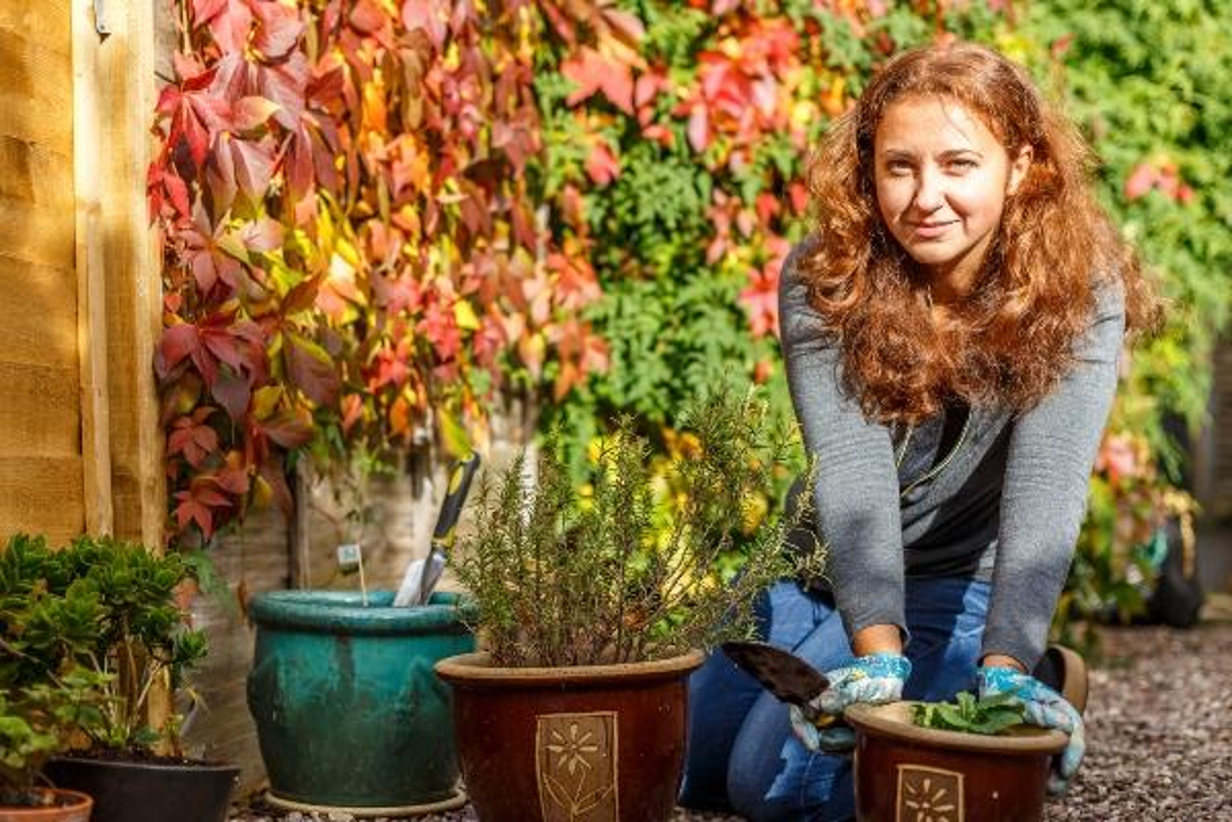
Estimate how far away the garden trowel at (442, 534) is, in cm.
267.8
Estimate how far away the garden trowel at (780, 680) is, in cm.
209.2
